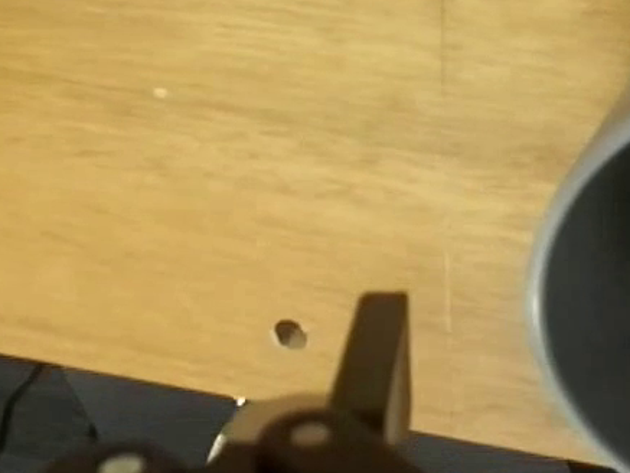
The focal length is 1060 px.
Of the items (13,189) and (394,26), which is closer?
(394,26)

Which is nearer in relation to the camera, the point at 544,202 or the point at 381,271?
the point at 544,202

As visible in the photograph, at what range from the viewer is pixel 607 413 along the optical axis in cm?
16.9

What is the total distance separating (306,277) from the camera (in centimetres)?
25.2

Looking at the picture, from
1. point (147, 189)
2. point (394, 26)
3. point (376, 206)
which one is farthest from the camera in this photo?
point (147, 189)

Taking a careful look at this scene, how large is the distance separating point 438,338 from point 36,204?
4.08 inches

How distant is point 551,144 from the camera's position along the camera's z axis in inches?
8.18

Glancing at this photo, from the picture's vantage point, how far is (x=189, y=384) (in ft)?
0.945

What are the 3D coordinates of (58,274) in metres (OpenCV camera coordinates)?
(-0.064, 0.009, 0.283)

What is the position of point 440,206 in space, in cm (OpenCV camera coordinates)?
(2.7, -0.6, 22.7)

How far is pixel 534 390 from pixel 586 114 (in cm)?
7.4

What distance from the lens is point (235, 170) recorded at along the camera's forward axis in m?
0.243

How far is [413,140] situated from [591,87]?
40mm

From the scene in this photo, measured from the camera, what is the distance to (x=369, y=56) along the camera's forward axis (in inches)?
8.39

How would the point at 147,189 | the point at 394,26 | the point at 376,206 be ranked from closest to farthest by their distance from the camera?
the point at 394,26 → the point at 376,206 → the point at 147,189

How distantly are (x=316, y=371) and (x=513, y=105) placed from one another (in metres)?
0.094

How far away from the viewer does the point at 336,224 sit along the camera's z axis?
240mm

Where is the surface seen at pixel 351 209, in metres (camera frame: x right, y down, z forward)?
(0.008, -0.006, 0.236)

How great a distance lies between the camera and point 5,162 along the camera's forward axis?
26.8cm

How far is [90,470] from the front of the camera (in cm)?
11.1

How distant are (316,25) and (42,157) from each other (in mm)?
83

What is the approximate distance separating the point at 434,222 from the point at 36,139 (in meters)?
0.097

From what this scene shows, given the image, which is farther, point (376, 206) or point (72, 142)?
point (72, 142)
